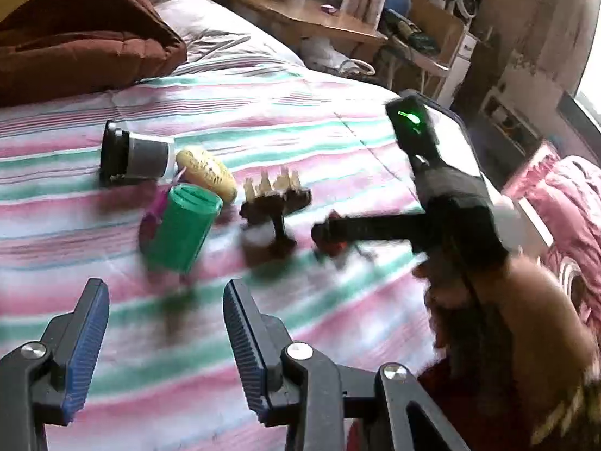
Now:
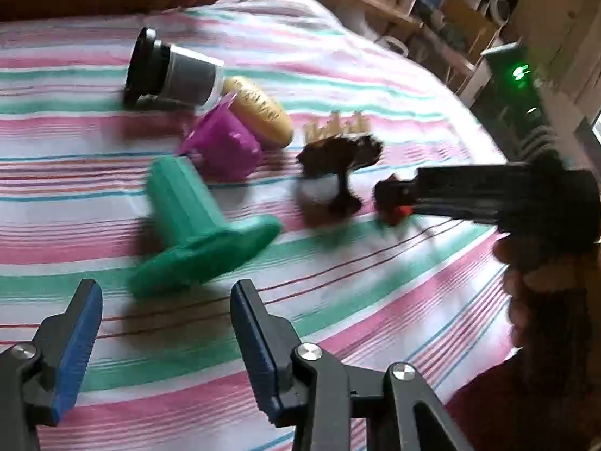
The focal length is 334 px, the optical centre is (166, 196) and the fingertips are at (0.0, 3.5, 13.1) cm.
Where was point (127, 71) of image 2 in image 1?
[100, 153]
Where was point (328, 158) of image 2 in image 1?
[262, 211]
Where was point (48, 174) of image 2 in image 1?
[47, 248]
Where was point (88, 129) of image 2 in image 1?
[73, 208]
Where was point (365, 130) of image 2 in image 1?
[292, 183]
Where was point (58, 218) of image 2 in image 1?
[58, 280]
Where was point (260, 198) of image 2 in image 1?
[209, 249]
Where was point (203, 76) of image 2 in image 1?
[158, 154]
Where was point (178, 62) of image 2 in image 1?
[136, 146]
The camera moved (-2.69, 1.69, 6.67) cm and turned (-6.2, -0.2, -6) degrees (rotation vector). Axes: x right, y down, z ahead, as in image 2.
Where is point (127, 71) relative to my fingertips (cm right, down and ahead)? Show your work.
In image 1: (100, 153)
Lens distortion: too large to triangulate
Depth ≈ 26.7 cm
Right of the camera ≈ -3.2 cm
Down from the camera ≈ -10.5 cm
Offset = (right, down, depth) − fingertips = (-3.2, -10.5, 26.7) − (0.0, 3.5, 13.1) = (-3.2, -14.0, 13.6) cm
Between the fingers? no
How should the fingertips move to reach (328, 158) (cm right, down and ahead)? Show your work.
In image 1: (262, 211)
Lens distortion: too large to triangulate
Depth ≈ 20.3 cm
Right of the camera ≈ 10.8 cm
Down from the camera ≈ -2.5 cm
Offset = (right, down, depth) − fingertips = (10.8, -2.5, 20.3) − (0.0, 3.5, 13.1) = (10.8, -6.0, 7.2) cm
Between the fingers? no
